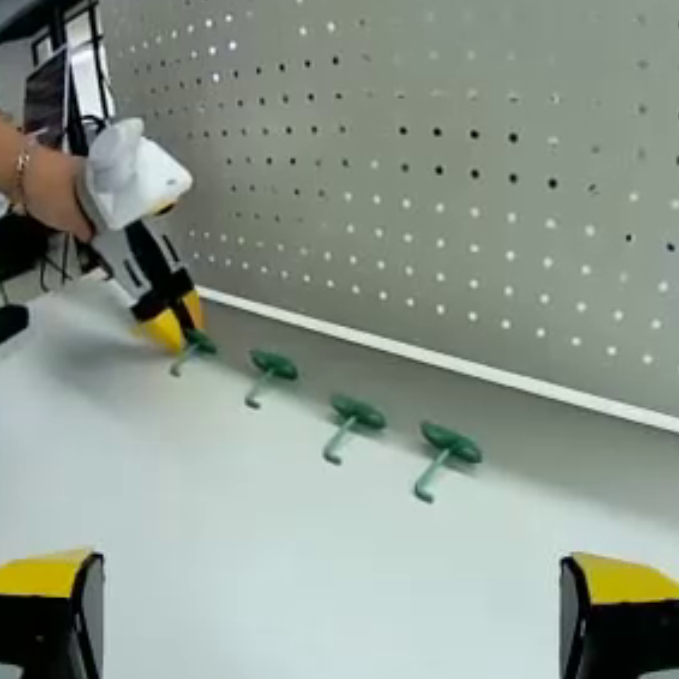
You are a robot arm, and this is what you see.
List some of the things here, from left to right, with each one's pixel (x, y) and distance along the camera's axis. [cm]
black monitor: [49, 109], 80.0 cm
green plastic hook: [272, 365], 40.0 cm
green plastic hook: [353, 413], 34.1 cm
green plastic hook: [449, 445], 29.9 cm

